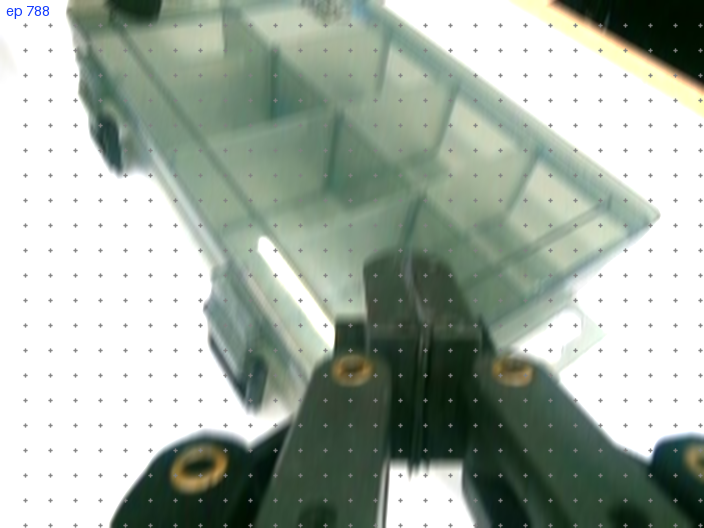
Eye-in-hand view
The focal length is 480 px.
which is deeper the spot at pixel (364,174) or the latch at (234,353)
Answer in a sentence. The more distant is the spot at pixel (364,174).
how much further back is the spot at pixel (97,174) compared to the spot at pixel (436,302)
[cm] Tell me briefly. About 11.0 centimeters.
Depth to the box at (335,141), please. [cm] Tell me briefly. 18.4 centimeters, roughly.
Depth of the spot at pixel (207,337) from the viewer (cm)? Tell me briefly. Maybe 14.9 centimeters.
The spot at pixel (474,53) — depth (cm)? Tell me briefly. About 31.2 centimeters.
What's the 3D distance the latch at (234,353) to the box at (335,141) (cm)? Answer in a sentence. It comes to 9.5 centimeters.
